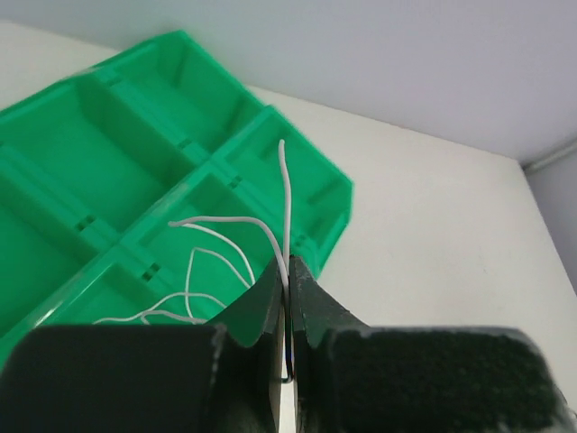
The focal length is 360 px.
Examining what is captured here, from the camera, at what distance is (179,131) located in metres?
0.352

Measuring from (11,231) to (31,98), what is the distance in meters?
0.127

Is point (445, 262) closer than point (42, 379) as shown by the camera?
No

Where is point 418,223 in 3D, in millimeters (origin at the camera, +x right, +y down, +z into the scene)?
(214, 2, 590)

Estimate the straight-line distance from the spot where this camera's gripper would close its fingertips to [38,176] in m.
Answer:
0.239

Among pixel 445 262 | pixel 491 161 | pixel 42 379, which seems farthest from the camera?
pixel 491 161

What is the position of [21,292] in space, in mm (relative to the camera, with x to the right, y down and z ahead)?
(-230, 60, 298)

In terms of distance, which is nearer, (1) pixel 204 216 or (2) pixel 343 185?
(1) pixel 204 216

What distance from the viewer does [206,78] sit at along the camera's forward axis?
1.416ft

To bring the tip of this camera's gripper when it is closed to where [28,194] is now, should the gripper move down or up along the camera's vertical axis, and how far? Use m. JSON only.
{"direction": "up", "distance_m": 0.038}

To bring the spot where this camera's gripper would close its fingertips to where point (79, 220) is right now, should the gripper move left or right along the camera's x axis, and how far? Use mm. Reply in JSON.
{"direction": "left", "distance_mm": 164}

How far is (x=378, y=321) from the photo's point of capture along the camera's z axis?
18.49 inches

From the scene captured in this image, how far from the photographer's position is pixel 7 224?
31.2 centimetres

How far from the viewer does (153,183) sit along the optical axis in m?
0.395

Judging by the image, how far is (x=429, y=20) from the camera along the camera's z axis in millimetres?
467

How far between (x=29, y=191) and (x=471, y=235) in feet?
2.146

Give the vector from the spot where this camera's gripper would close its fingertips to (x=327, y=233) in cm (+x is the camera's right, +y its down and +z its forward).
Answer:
(4.7, -0.3, 28.9)

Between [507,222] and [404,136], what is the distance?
0.288m

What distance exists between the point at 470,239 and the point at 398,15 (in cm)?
39.9

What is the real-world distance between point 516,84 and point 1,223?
75.4 cm

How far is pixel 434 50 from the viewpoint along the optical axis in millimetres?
517

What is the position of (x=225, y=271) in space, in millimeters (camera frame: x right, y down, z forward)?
(-72, 55, 391)

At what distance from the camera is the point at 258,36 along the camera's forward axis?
17.97 inches

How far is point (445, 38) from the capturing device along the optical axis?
0.499 meters

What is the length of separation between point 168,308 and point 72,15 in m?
0.351

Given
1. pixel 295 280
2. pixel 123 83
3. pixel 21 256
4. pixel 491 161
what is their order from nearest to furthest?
pixel 295 280 < pixel 21 256 < pixel 123 83 < pixel 491 161

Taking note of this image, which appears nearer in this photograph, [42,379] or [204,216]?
[42,379]
